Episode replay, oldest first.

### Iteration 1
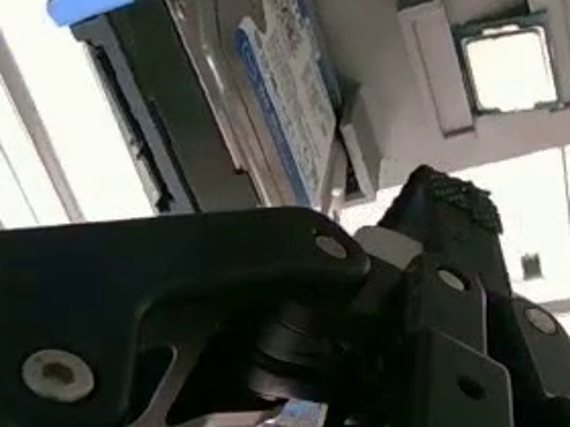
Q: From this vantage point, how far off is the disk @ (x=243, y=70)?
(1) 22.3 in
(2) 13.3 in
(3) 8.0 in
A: (3)

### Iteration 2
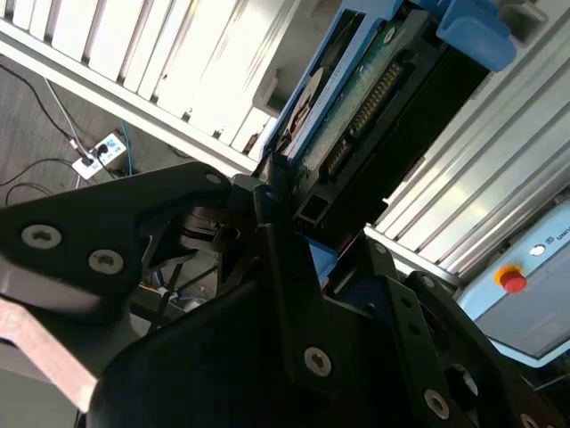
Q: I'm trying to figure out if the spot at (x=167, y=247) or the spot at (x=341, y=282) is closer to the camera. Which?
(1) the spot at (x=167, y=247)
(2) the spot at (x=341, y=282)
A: (1)
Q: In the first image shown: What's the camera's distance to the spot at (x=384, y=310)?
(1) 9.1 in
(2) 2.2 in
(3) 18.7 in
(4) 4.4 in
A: (4)
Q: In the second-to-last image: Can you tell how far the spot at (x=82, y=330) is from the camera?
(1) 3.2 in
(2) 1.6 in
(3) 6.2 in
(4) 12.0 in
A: (1)
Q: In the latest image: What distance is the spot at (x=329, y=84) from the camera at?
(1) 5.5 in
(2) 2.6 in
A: (1)
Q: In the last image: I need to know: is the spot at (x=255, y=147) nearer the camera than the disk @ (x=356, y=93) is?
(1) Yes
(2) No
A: (2)
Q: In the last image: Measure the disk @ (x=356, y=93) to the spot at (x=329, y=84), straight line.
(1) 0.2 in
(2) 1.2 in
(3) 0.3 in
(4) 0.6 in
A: (2)
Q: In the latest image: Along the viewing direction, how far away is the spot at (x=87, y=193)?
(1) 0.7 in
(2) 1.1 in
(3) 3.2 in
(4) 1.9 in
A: (3)
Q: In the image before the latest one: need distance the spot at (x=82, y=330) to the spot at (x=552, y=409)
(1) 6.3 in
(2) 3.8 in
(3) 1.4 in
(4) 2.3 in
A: (4)
